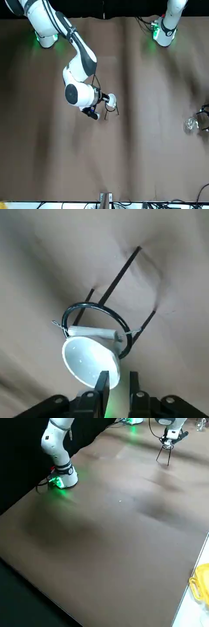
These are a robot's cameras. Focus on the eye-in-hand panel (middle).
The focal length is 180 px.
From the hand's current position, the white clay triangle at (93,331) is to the left.
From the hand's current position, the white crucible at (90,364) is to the left.
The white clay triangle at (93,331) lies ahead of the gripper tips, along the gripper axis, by 2 centimetres.
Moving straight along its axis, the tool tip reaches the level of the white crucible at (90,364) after 3 centimetres.
